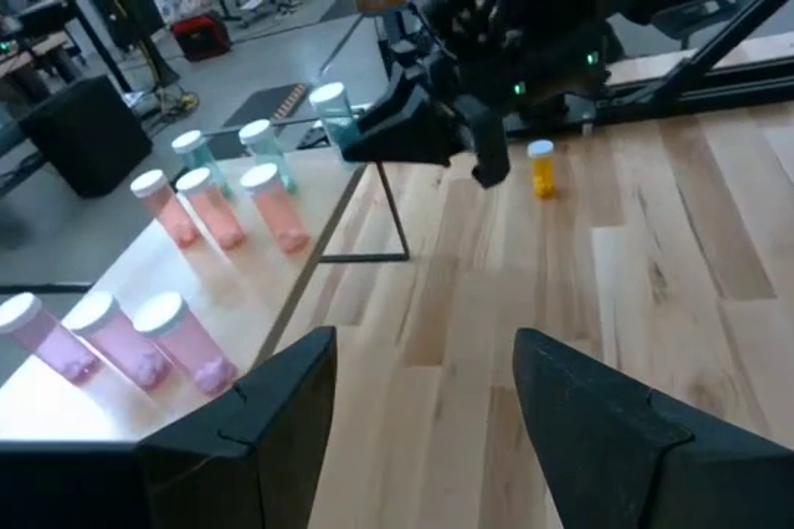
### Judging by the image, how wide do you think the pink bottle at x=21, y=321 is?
approx. 2.3 centimeters

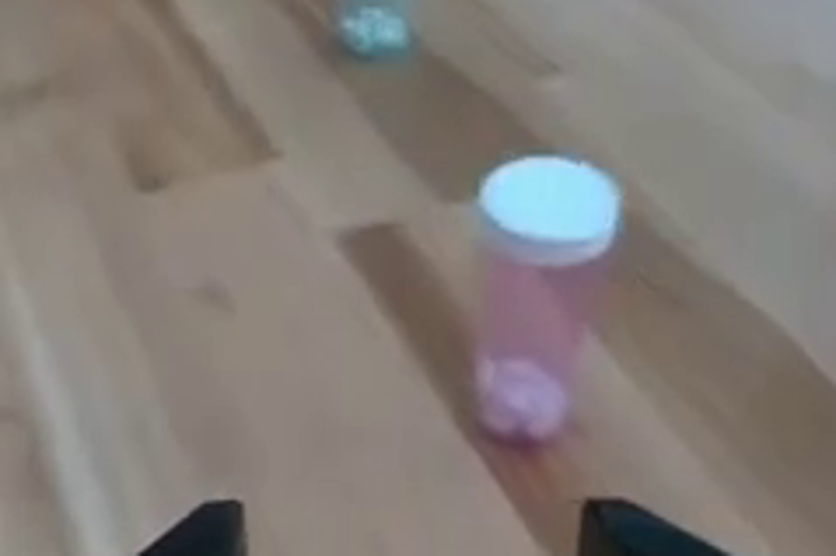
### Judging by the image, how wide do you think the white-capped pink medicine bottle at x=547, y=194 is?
approx. 2.3 centimeters

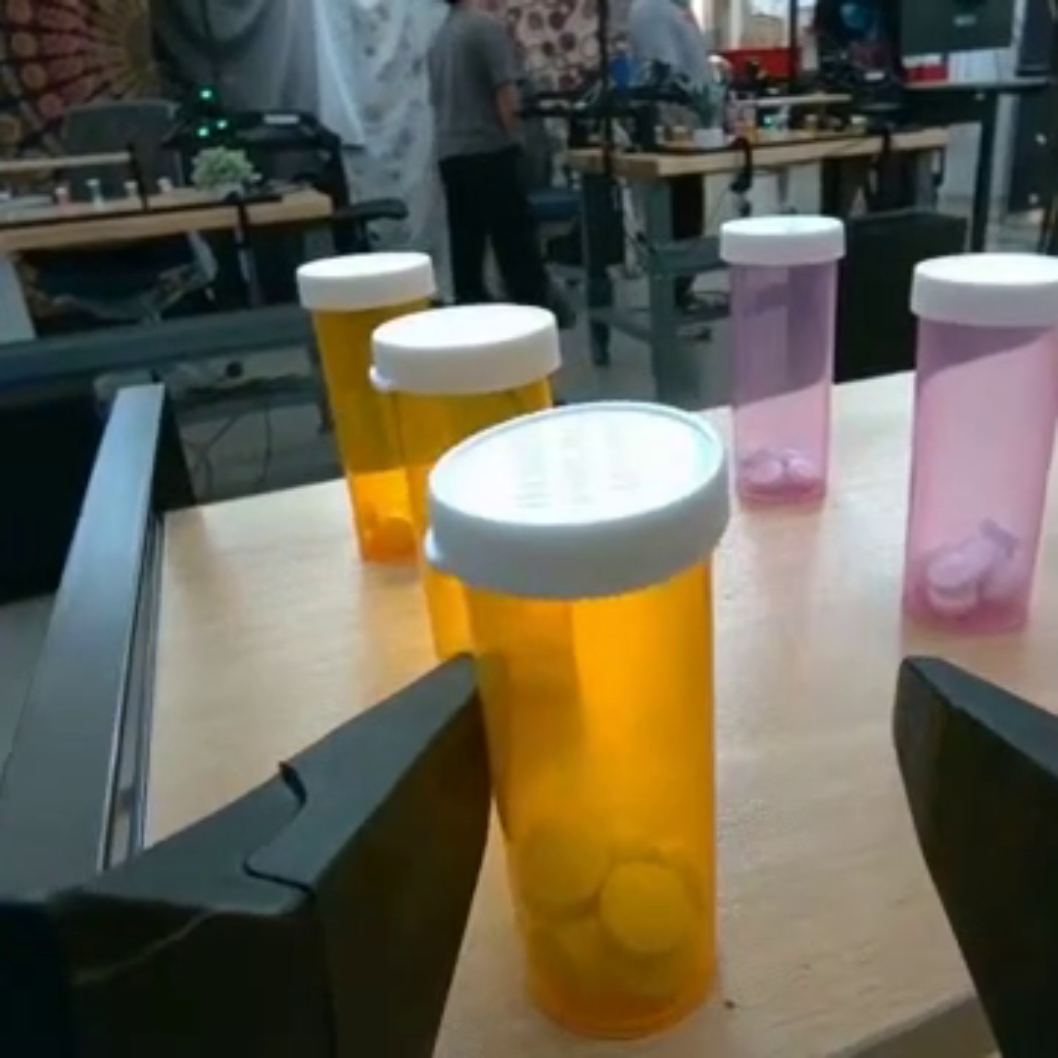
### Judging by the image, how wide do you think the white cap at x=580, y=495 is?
approx. 2.4 centimeters

